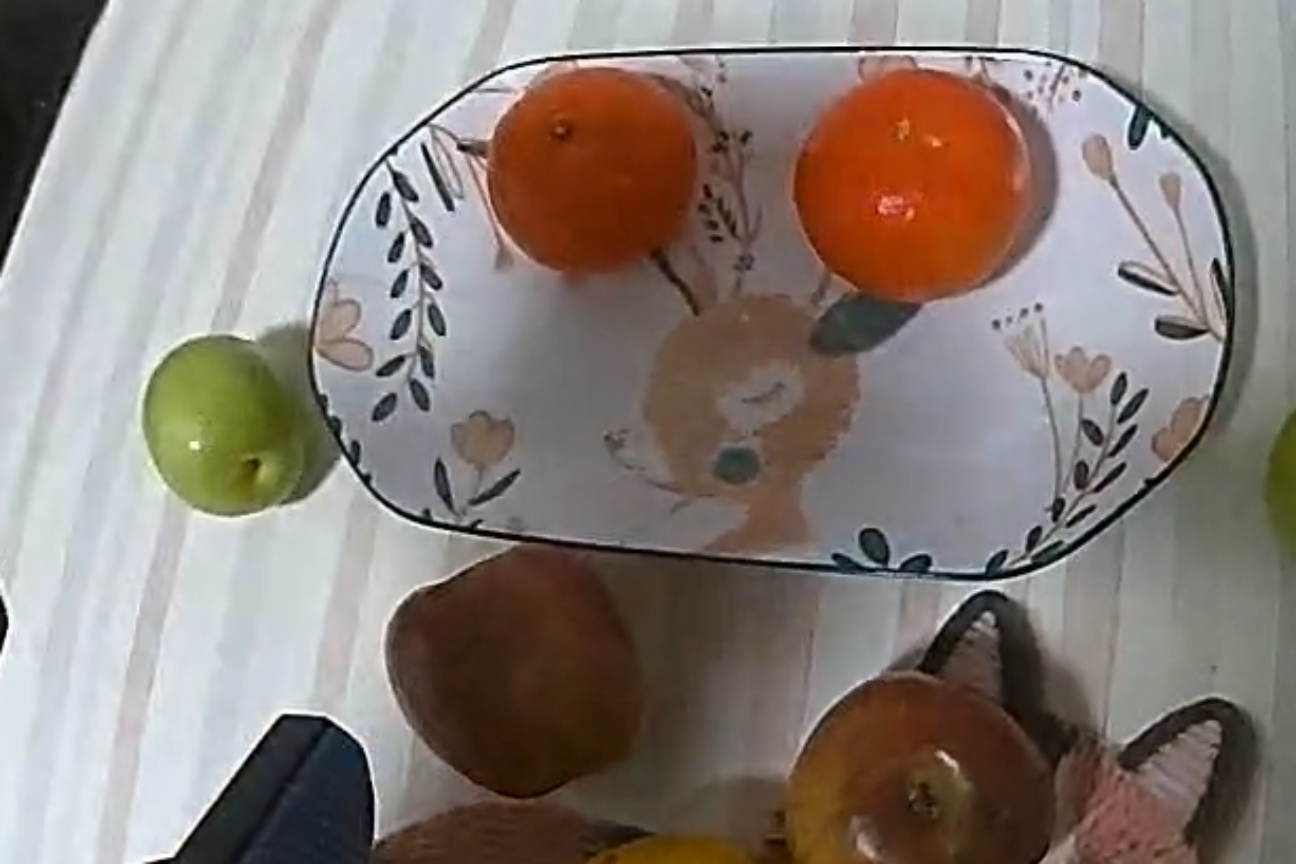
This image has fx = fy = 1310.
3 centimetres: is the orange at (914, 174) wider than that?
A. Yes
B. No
A. Yes

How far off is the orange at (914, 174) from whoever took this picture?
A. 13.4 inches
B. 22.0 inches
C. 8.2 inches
A. 13.4 inches

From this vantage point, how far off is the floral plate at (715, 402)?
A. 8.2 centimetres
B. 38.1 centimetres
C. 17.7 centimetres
B. 38.1 centimetres

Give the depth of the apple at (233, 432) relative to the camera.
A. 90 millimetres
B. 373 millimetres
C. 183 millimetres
B. 373 millimetres

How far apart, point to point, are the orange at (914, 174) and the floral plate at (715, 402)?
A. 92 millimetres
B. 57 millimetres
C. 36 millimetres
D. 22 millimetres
A. 92 millimetres

